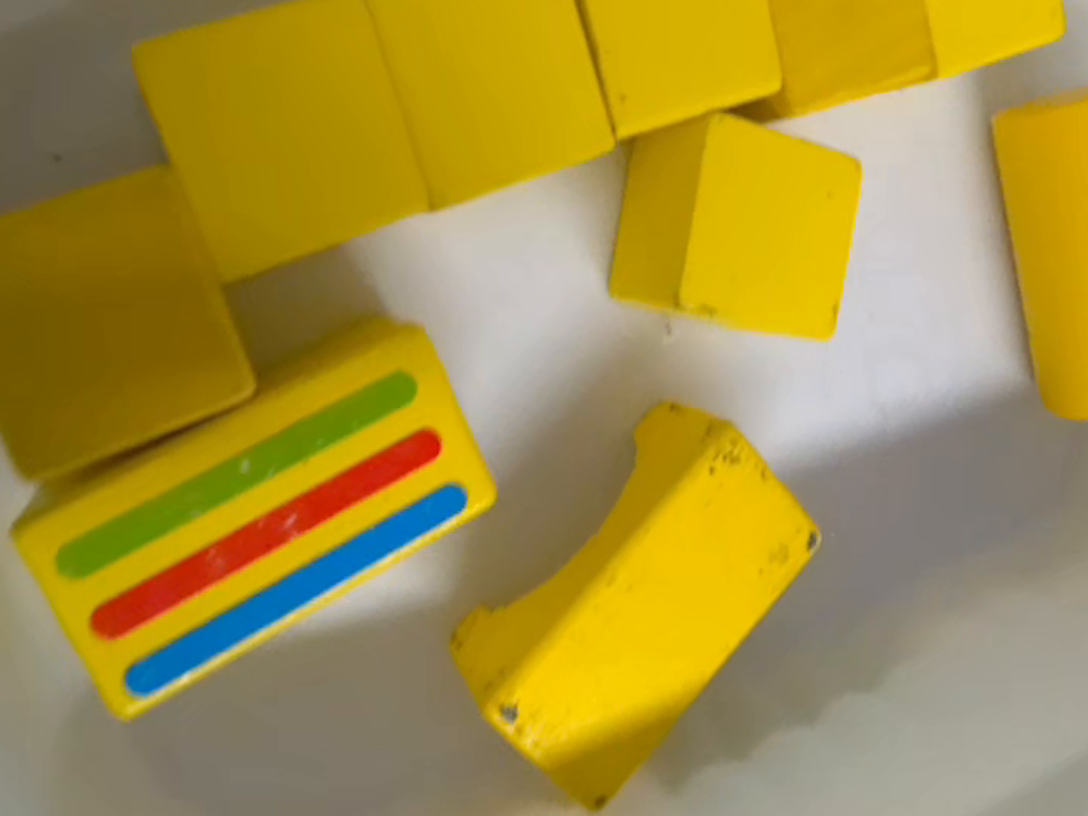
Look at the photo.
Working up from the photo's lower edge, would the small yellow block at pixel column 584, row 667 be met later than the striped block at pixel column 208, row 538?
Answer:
No
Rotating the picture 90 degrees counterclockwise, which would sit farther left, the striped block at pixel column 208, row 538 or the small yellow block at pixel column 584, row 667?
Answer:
The striped block
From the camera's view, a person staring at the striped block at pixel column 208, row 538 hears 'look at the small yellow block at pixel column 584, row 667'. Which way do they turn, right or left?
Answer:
Right
